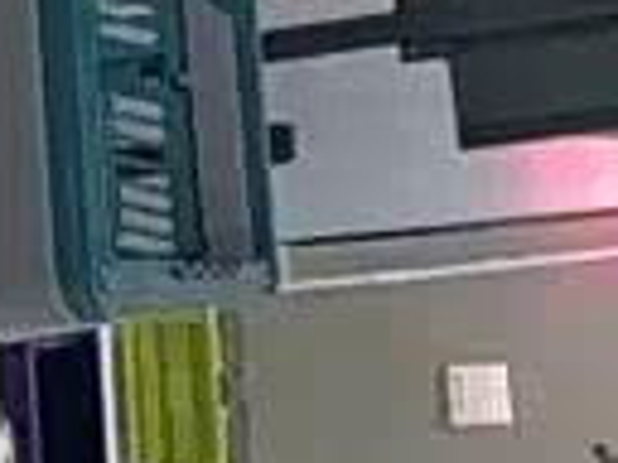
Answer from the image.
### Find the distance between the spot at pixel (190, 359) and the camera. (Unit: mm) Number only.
2044

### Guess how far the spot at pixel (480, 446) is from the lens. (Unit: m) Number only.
2.258

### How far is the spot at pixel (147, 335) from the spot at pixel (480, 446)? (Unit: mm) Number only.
737

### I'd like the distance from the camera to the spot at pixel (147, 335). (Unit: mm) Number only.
2067

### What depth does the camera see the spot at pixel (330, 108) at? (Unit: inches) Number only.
92.6

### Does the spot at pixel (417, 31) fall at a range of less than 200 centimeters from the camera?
Yes.

